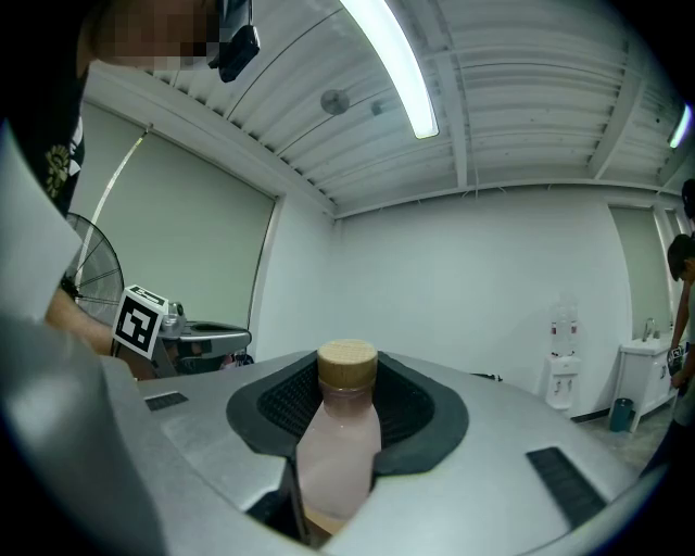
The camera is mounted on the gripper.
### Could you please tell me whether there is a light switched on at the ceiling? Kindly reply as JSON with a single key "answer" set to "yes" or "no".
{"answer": "yes"}

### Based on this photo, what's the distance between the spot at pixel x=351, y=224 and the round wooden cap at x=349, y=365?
roughly 2.72 metres

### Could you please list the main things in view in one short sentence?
In view are a pink bottle with a wooden cap, a grey gripper, a marker cube, a fan, ceiling lights, a water dispenser, a sink cabinet, a bin and two people.

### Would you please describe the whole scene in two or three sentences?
This is a wide fisheye view of a white-walled room with a ribbed ceiling, seen past a grey gripper holding a pale pink bottle with a wooden cap. A person stands close by on the left near a cube with black-and-white markers, and another person is at the right edge. A water dispenser and a white sink cabinet are near the far wall on the right.

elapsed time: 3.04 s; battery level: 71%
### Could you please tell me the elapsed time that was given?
The elapsed time given is 3.04 s.

